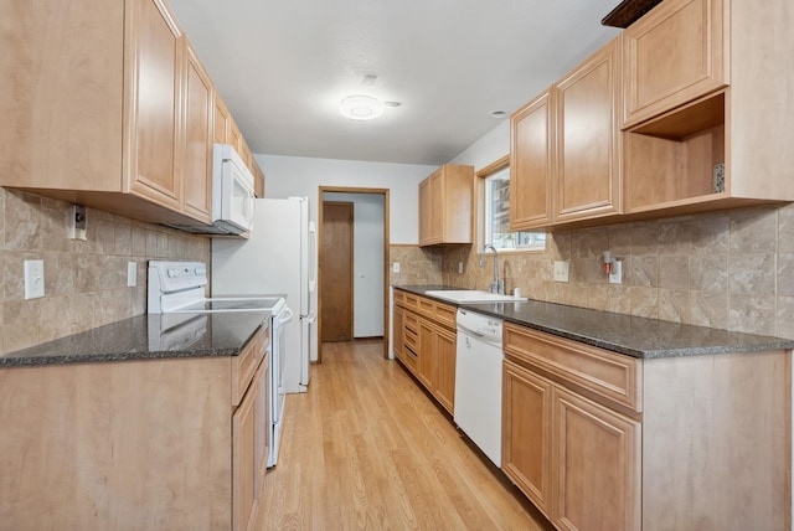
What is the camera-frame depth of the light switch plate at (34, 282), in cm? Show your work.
Opposite edges: (33, 259), (34, 298)
Real size across the view ≈ 12.4 cm
Size in the image = √((34 − 33)² + (298 − 259)²) = 39 px
Focal length ≈ 380 px
Depth = focal length × real size ÷ size in the image = 380 × 12.4 ÷ 39 = 120.8 cm
